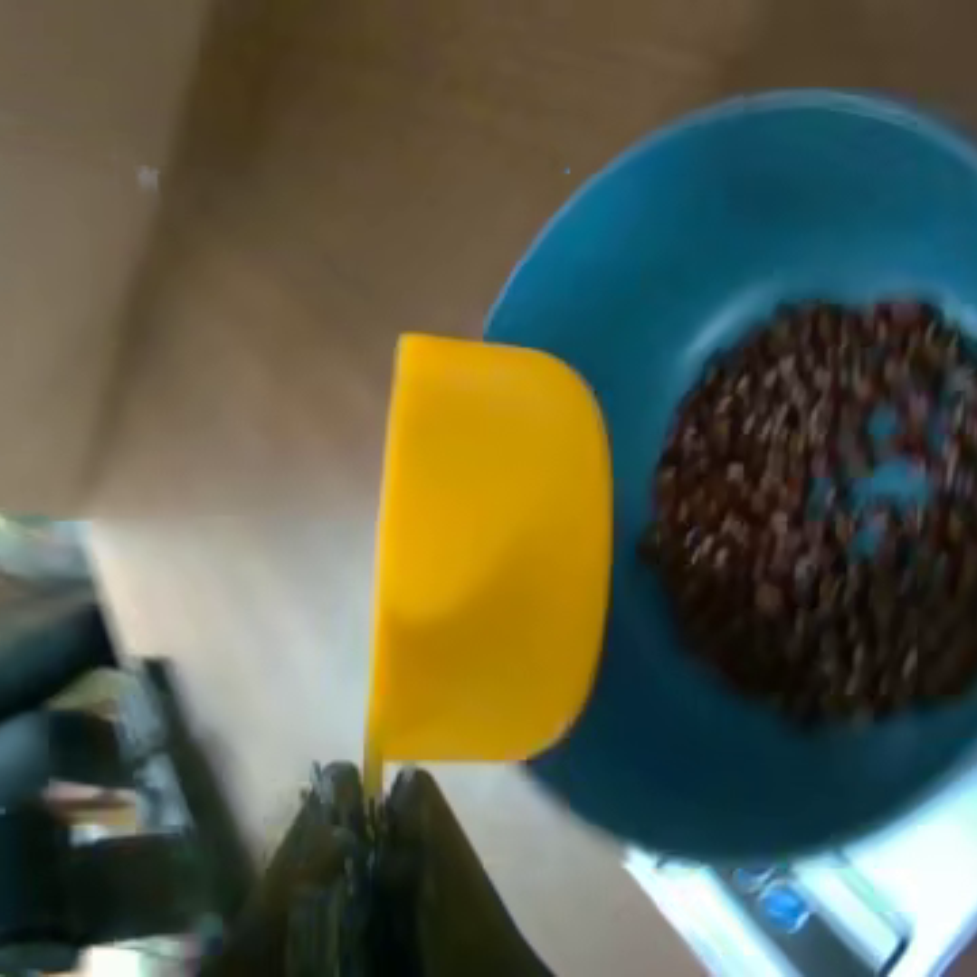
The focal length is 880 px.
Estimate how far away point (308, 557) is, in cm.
54.4
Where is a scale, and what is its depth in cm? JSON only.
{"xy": [869, 910], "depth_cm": 22.6}
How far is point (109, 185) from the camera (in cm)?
87.4
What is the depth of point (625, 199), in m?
0.23
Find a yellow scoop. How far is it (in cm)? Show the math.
Pixel: (495, 506)
Endpoints: (481, 759), (505, 347)
Apparent span = sqrt((505 - 481)^2 + (759 - 347)^2) = 413 px
Physical span: about 4.9 cm
Distance from the camera = focal length * physical span / apparent span = 880 * 4.9 / 413 = 10.4 cm
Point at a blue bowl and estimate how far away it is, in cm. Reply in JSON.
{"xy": [804, 194], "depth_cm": 21.2}
